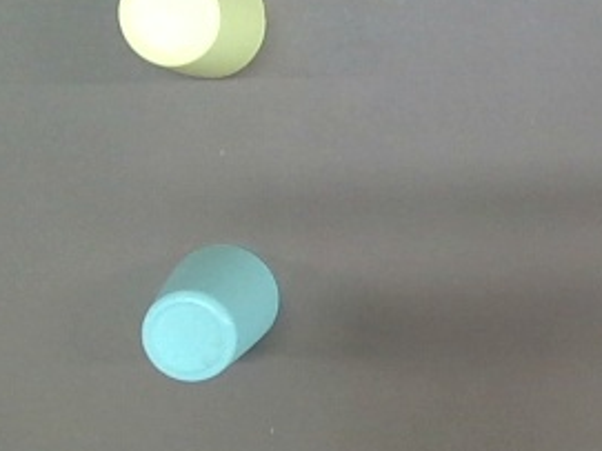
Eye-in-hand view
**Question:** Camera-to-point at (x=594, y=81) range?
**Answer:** 0.539 metres

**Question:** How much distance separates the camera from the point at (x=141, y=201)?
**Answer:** 0.605 metres

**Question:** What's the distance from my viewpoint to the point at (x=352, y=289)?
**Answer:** 0.594 metres

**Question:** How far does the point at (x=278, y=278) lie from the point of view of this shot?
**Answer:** 0.601 metres

